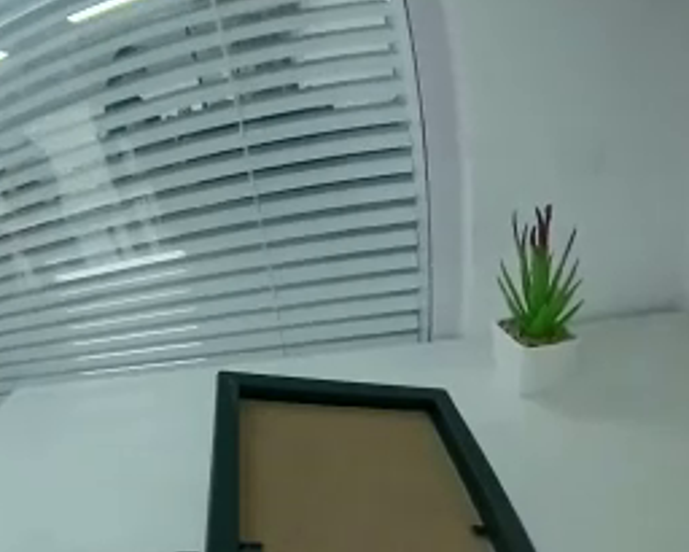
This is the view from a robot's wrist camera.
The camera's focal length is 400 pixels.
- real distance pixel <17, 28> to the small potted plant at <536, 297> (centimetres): 53.0
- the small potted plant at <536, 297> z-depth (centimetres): 32.5
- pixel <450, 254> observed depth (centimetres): 40.9
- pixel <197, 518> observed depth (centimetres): 22.0
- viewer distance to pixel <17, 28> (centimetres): 29.6
